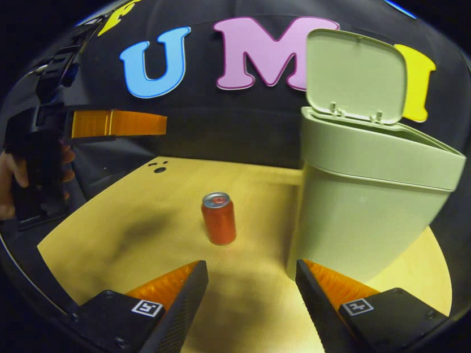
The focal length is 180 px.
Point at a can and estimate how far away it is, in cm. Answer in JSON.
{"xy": [216, 208], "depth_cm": 31.2}
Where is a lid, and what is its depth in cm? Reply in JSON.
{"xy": [367, 72], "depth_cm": 19.4}
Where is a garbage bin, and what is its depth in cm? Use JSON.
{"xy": [382, 172], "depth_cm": 12.4}
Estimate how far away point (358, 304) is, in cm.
6.0
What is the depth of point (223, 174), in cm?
65.2
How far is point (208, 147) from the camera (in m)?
0.69
